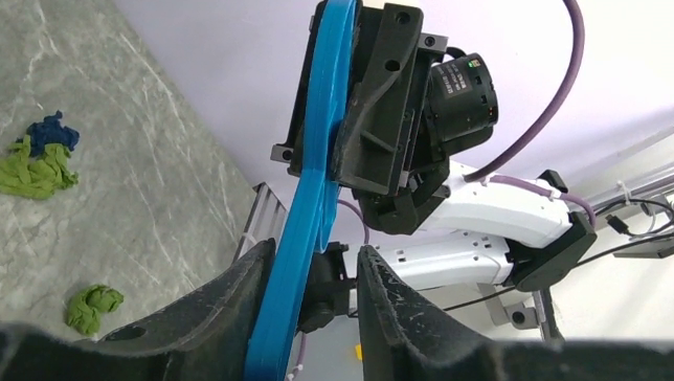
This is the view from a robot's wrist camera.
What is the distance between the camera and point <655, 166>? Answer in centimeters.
Maybe 77.9 cm.

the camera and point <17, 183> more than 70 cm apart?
nope

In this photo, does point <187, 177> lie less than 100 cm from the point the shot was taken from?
yep

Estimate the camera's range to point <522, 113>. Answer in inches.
About 28.4 in.

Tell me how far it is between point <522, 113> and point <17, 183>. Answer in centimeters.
Looks like 67.2 cm.

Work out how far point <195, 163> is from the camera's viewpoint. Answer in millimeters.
Its depth is about 631 mm.

